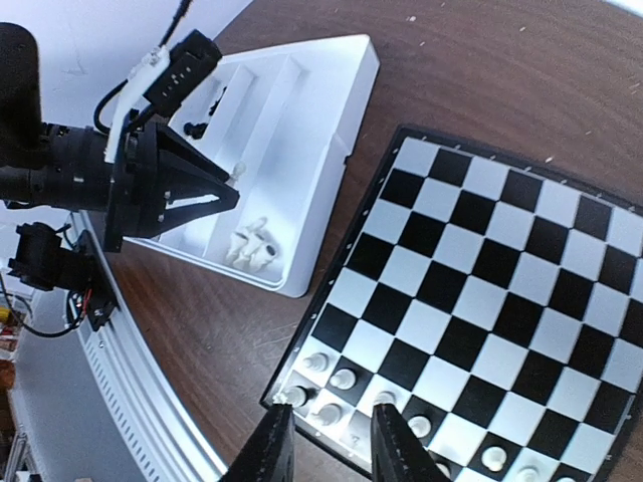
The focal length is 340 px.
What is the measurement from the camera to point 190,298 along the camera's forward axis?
14.12 inches

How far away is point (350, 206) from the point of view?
0.312 m

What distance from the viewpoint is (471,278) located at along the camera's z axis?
0.767 ft

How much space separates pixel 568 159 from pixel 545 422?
0.702 ft

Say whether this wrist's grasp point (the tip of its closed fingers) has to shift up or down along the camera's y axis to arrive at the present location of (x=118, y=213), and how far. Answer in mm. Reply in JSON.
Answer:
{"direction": "up", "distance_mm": 70}

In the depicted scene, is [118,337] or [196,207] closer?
[196,207]

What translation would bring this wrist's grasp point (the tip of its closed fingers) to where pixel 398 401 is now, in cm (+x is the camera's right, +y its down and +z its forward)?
(5.1, 6.5, 13.4)

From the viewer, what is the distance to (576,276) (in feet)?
0.657

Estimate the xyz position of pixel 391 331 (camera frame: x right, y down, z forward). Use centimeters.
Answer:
(4.8, 7.0, 24.6)

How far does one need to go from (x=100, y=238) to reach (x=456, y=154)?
53.3cm

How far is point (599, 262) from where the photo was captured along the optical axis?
19.5 cm

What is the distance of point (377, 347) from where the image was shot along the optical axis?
0.808ft

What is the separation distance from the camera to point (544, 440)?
0.174 meters

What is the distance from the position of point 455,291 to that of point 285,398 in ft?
0.490

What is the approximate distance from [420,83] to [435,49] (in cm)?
5.6

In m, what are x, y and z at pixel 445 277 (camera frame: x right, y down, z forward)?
(0.088, 0.029, 0.242)

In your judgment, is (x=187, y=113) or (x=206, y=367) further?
(x=187, y=113)

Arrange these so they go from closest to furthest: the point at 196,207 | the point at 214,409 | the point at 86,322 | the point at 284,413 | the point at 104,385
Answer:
the point at 284,413
the point at 196,207
the point at 214,409
the point at 104,385
the point at 86,322

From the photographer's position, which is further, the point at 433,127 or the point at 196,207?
the point at 433,127

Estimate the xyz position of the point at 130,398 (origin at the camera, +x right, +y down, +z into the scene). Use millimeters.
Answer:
(-250, 204, 351)

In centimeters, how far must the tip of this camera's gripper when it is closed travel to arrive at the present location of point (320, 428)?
17.8

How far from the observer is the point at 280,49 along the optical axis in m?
0.373

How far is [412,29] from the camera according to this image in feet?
1.163

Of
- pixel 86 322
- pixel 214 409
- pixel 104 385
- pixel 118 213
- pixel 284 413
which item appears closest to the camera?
pixel 284 413

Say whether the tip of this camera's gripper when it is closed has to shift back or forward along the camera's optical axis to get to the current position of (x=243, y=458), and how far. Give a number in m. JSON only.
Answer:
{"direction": "back", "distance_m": 0.029}

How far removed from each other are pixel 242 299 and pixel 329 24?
1.260 ft

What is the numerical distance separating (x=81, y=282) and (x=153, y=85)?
0.408 meters
